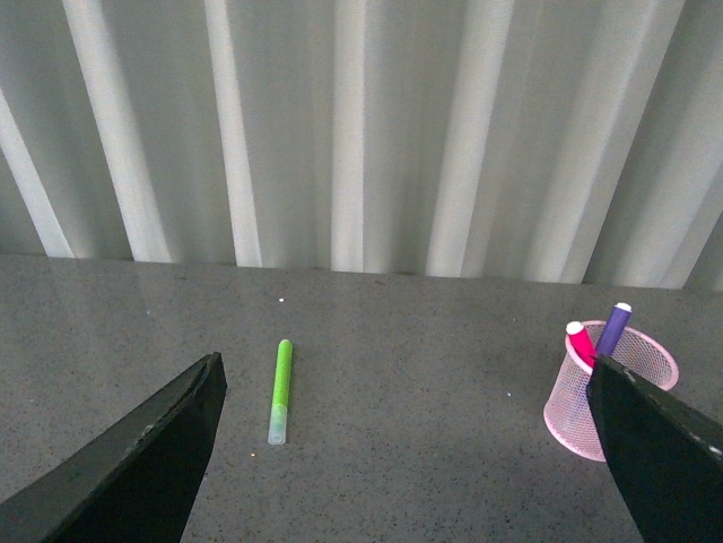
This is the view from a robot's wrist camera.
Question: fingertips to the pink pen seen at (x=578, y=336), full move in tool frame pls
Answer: 18.8 centimetres right; 17.8 centimetres down; 24.6 centimetres forward.

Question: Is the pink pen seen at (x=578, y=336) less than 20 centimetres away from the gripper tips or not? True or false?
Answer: False.

